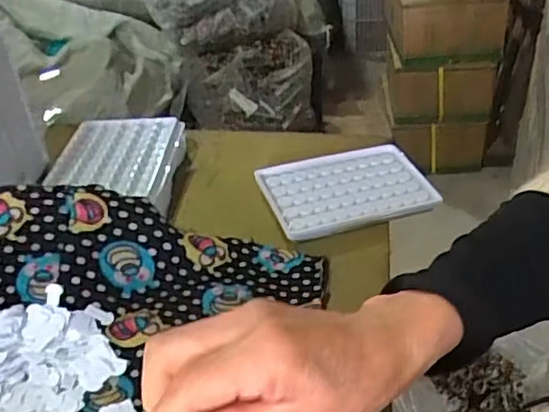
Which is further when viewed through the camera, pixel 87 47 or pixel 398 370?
pixel 87 47

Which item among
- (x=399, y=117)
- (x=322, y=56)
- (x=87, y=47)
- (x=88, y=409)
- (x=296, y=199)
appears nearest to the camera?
(x=88, y=409)

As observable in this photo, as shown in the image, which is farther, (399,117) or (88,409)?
(399,117)

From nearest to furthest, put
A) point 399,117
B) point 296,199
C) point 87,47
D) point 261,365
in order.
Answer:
1. point 261,365
2. point 296,199
3. point 87,47
4. point 399,117

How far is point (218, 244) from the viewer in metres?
0.433

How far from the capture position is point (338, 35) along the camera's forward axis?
2868 millimetres

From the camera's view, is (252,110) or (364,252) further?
(252,110)

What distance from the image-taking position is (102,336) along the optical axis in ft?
1.226

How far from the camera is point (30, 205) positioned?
0.407m

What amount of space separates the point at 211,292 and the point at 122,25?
1565mm

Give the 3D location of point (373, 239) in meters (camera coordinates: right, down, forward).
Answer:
(0.078, 0.027, 0.466)

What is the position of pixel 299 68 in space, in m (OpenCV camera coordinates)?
(0.072, -0.357, 1.644)

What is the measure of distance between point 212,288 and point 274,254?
0.193ft

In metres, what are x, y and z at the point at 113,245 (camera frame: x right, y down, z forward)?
(-0.101, 0.026, 0.401)

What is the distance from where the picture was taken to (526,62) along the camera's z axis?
1.880 m

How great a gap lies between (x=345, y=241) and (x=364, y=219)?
0.023 metres

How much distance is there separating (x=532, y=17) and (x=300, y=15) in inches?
26.87

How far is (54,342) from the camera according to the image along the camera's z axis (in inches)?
14.53

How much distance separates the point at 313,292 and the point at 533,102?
1.285 metres

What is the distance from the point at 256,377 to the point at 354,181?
11.10 inches

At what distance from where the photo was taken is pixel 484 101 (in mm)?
1798

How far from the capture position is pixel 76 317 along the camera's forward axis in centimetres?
38.1

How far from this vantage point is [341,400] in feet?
0.869
